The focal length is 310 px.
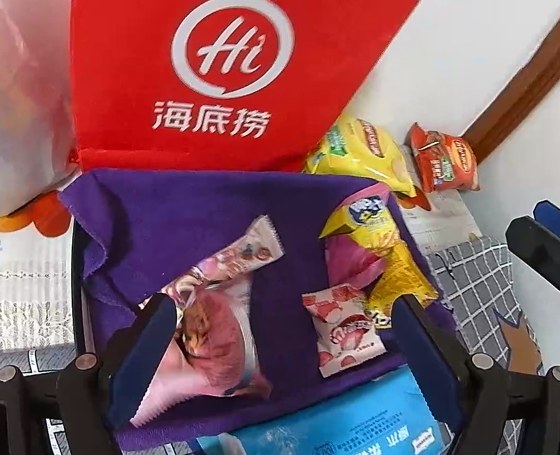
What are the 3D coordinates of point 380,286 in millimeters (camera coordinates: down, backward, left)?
(55, -272, -93)

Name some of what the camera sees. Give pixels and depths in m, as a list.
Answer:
- purple-lined bin [199,211]: 0.279 m
- blue tissue pack [340,449]: 0.159 m

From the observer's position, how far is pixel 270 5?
0.524 ft

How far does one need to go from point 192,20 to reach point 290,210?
0.209 meters

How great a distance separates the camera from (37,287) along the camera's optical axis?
18.9 centimetres

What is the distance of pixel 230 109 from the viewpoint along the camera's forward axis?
0.230 metres

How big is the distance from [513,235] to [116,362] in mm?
166

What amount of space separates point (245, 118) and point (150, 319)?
0.192 m

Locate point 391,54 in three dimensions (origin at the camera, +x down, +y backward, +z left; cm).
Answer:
(-23.0, -35.0, -14.9)

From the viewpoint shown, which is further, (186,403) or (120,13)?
(186,403)

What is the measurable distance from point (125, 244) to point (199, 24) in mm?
179

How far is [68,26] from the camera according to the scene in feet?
0.419

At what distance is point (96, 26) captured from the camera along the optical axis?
5.29 inches

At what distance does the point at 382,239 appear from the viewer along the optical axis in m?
0.280

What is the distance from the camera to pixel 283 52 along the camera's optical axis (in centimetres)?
19.5

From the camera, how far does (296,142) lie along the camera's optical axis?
28.1 centimetres

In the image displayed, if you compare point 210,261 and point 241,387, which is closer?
point 241,387

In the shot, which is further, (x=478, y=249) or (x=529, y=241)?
(x=478, y=249)
